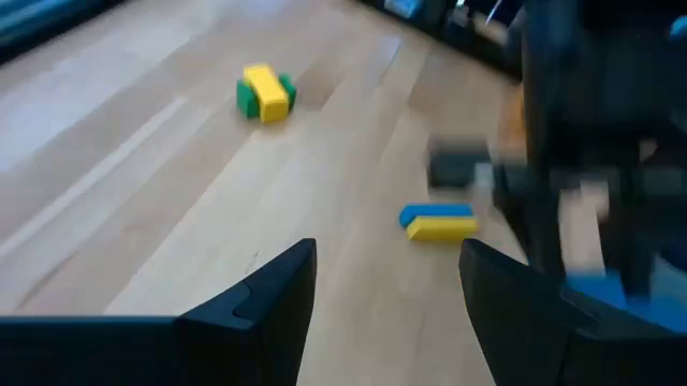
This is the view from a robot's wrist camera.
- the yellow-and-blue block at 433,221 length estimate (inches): 3.3
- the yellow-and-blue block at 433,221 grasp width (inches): 1.5
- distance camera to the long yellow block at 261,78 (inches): 15.4
